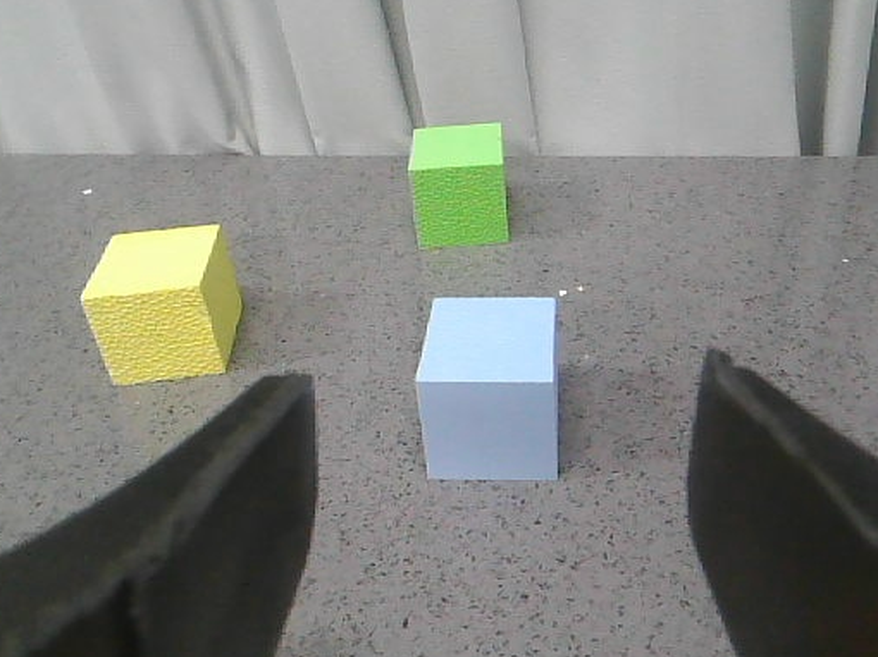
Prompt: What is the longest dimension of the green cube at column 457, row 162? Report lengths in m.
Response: 0.082 metres

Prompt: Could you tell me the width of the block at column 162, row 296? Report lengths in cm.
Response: 8.5 centimetres

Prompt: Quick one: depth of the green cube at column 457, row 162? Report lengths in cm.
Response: 53.0 centimetres

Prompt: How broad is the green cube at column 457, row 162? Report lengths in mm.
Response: 58 millimetres

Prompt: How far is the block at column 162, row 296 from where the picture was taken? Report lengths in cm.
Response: 43.6 centimetres

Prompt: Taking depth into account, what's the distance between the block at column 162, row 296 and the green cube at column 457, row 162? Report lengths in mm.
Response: 190 millimetres

